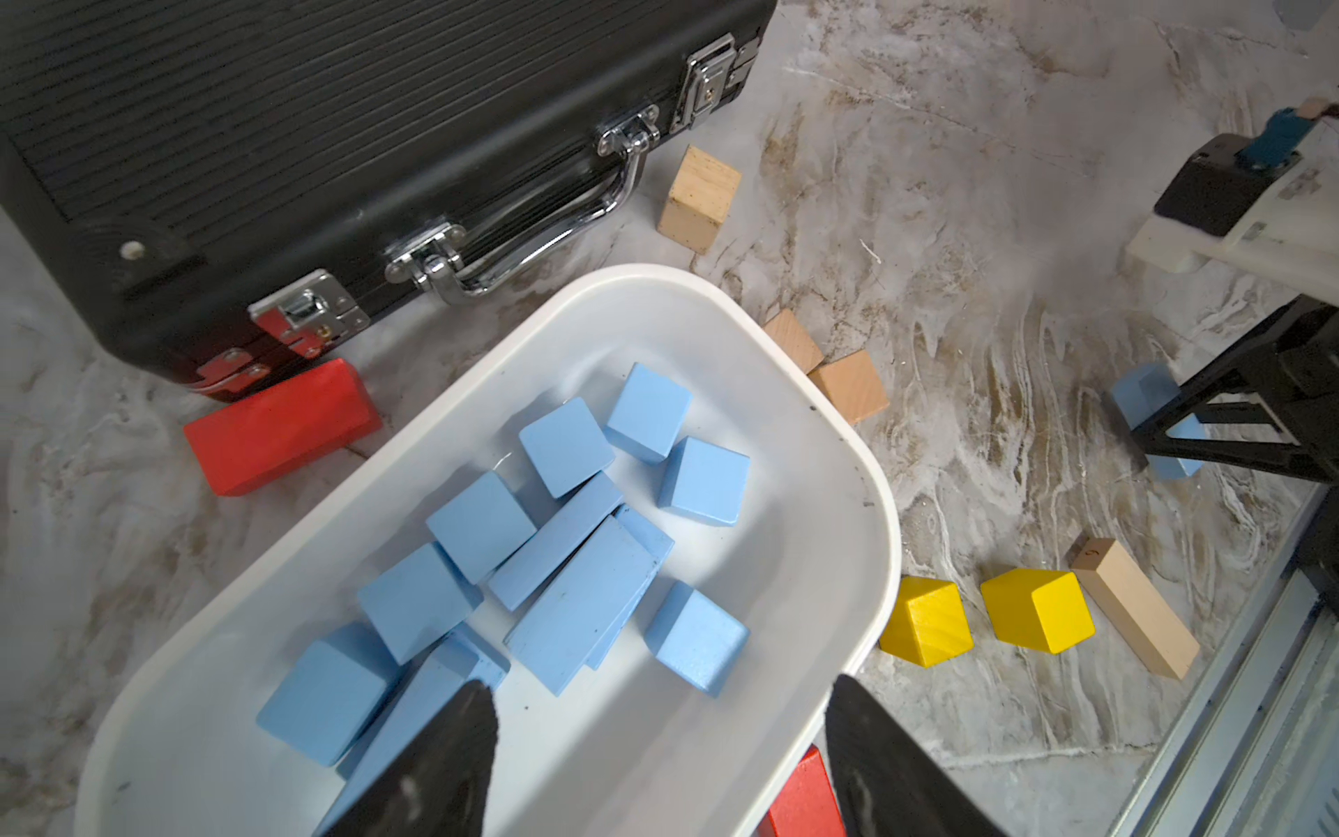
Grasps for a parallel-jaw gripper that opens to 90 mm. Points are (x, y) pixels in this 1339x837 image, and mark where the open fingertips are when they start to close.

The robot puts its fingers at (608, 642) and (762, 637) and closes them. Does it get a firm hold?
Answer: No

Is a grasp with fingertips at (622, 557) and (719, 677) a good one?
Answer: No

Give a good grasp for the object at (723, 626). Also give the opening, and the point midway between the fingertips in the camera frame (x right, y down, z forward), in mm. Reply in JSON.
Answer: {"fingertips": [[656, 681], [714, 580]], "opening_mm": 48, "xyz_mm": [11, 84, 212]}

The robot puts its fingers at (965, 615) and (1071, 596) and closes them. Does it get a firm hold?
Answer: Yes

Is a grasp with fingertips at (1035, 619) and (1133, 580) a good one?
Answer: No

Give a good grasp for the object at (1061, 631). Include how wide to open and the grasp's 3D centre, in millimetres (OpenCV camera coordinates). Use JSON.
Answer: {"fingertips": [[985, 556], [1022, 665]], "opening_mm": 55, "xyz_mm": [181, 89, 248]}

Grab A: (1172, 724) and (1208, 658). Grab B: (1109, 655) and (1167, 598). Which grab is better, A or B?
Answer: B

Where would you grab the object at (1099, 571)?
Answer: [[1088, 631], [1129, 545]]

